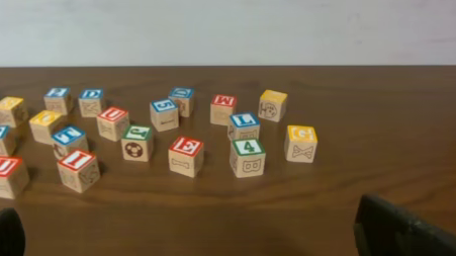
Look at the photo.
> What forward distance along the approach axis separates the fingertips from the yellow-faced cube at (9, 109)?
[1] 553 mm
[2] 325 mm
2
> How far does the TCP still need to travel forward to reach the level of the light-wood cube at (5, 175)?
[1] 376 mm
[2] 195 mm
2
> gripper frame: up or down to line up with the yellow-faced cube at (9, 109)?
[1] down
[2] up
1
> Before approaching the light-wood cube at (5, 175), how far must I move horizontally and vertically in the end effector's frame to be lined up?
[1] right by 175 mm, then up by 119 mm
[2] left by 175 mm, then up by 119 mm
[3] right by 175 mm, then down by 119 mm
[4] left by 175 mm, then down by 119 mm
4
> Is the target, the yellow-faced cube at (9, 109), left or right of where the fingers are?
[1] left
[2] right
1
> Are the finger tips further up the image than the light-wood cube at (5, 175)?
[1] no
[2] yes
1
